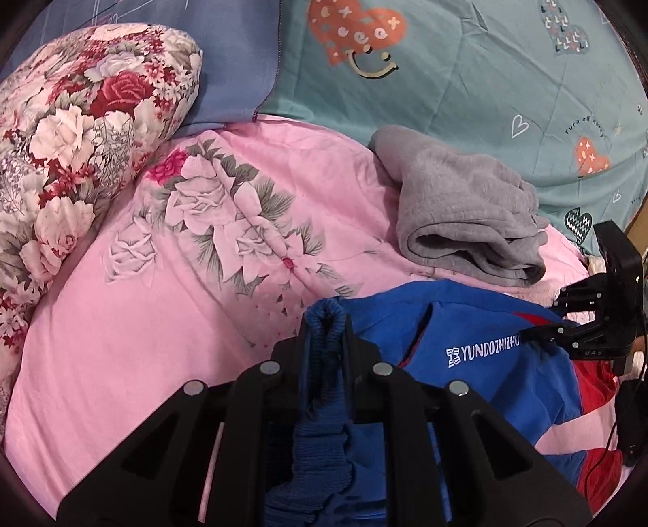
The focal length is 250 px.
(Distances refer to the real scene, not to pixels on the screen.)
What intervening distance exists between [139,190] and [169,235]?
88mm

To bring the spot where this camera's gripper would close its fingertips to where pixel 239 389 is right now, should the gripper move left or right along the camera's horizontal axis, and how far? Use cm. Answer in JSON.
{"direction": "left", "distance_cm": 2.5}

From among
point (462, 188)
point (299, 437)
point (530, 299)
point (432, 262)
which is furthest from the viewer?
point (530, 299)

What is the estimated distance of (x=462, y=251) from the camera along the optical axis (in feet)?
0.77

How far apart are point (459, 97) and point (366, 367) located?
0.43m

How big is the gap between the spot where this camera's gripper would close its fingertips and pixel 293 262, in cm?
7.5

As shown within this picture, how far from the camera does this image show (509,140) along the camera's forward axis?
1.074 feet

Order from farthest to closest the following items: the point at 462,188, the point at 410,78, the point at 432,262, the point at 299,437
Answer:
the point at 410,78
the point at 432,262
the point at 462,188
the point at 299,437

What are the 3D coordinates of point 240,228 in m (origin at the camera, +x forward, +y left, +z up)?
(0.212, 0.074, 0.026)

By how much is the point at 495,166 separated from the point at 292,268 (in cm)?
29.7

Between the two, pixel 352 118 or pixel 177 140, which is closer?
pixel 177 140

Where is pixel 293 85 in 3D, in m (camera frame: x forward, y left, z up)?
(0.357, 0.053, 0.300)

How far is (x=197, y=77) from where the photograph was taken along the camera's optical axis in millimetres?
237

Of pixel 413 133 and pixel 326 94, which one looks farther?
pixel 326 94

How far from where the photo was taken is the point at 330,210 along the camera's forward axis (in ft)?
0.77

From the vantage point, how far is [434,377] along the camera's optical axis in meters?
0.15

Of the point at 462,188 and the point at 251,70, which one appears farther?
the point at 251,70

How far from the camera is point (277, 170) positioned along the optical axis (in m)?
0.25

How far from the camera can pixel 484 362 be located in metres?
0.17

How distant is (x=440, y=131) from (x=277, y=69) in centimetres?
28.2

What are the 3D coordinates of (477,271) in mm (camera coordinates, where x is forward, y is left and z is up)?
(235, -167, -14)

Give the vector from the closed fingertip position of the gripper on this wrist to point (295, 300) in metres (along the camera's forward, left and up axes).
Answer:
(0.053, 0.021, 0.003)

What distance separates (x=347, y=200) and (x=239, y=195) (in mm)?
104

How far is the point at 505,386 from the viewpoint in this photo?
6.31 inches

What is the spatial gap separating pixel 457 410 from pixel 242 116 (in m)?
0.34

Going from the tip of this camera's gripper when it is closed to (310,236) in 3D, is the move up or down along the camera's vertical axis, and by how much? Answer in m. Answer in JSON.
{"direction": "up", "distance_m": 0.053}

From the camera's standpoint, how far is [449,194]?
187 millimetres
